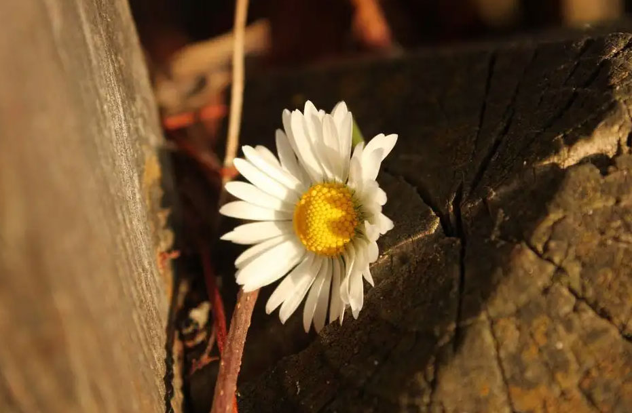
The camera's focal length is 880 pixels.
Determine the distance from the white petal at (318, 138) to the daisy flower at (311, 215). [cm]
0.8 centimeters.
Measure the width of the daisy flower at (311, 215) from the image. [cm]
2.2 centimeters.
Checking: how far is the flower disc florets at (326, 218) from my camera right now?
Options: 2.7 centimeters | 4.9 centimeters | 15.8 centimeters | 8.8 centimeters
8.8 centimeters
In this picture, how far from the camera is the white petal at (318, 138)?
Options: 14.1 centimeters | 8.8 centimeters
8.8 centimeters
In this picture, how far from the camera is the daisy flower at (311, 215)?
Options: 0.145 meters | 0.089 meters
0.089 meters
